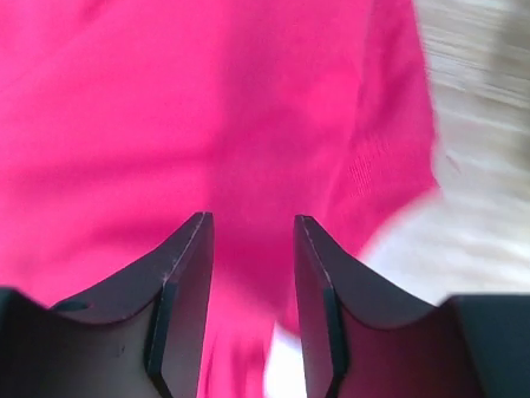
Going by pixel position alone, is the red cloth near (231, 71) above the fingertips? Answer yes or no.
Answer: yes
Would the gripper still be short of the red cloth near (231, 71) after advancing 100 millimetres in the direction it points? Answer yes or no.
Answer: no
